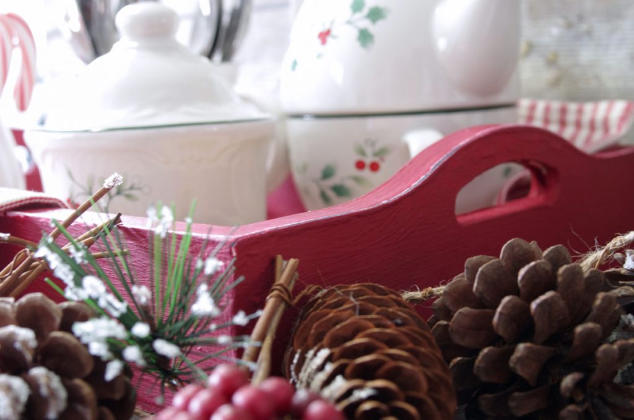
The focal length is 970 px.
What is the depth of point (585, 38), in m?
0.596
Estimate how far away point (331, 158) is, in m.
0.467
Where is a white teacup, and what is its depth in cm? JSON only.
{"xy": [379, 153], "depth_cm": 45.5}
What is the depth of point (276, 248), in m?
0.309
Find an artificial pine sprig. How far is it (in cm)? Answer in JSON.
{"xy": [153, 303], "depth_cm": 30.6}
